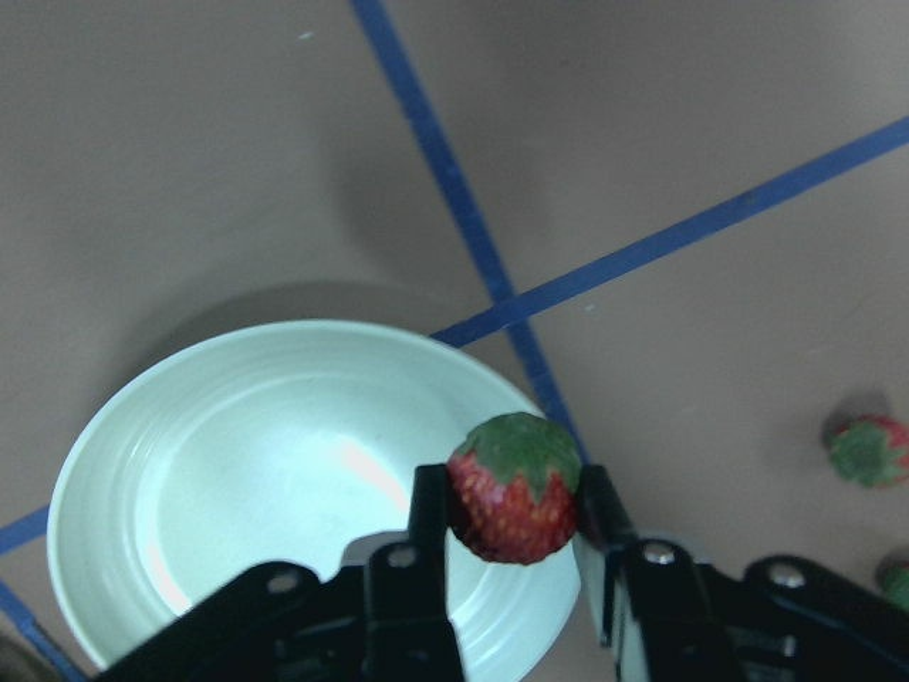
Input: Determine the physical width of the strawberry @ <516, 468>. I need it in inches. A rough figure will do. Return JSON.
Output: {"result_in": 1}
